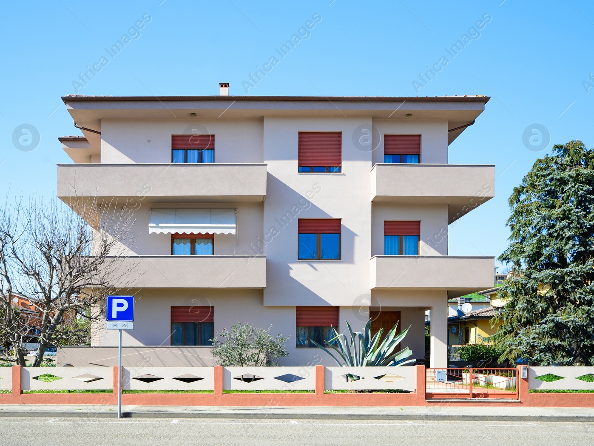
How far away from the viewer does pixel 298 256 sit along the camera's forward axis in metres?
19.2

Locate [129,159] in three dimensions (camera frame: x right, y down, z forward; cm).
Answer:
(-596, -225, 1945)

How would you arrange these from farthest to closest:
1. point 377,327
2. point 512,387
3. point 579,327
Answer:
point 377,327
point 579,327
point 512,387

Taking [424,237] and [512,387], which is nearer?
[512,387]

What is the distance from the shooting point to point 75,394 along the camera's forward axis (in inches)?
504

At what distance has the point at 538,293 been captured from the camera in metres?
19.4

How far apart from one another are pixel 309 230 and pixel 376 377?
669cm

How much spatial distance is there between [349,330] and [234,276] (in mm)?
4065

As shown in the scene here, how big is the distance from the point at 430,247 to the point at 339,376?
7.78 metres

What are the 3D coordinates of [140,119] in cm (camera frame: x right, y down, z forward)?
(-559, -371, 1958)

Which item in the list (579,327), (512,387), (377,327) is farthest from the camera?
(377,327)

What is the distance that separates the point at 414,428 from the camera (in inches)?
442

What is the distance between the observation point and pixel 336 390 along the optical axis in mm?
13697

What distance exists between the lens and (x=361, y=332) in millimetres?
19133

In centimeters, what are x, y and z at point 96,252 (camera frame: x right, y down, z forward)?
(-664, 98, 1805)

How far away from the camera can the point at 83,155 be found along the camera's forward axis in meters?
23.5

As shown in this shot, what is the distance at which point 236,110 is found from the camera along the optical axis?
19.0 meters

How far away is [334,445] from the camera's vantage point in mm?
9225

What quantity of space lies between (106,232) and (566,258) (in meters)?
15.8

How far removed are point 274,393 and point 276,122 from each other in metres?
10.0

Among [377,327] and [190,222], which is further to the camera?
[377,327]

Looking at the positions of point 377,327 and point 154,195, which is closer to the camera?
point 154,195

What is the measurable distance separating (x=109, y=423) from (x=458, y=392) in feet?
27.5
